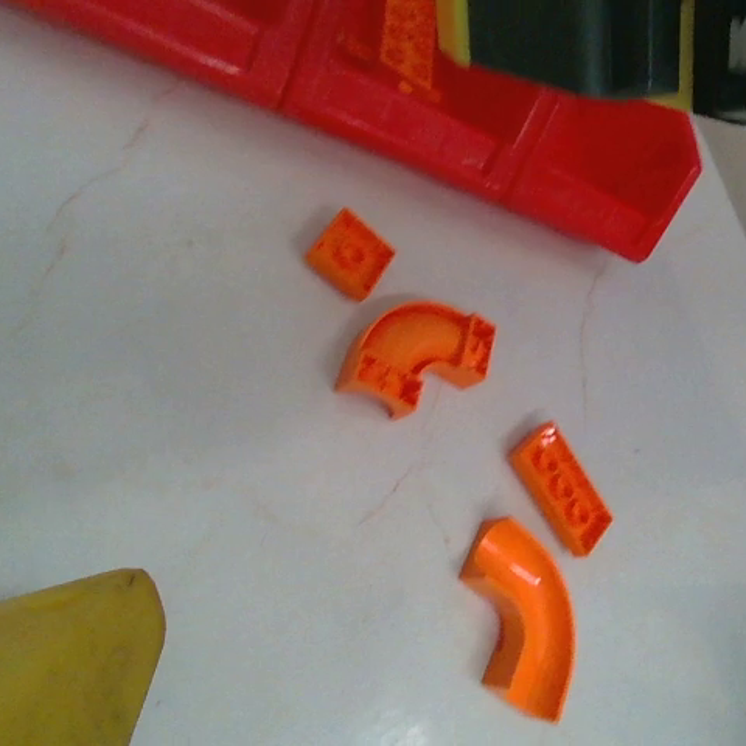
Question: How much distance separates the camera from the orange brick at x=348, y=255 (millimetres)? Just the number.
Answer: 276

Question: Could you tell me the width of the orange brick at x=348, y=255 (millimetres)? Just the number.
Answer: 31

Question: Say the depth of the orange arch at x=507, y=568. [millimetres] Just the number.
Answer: 270

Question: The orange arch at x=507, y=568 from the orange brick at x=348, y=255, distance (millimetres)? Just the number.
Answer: 156

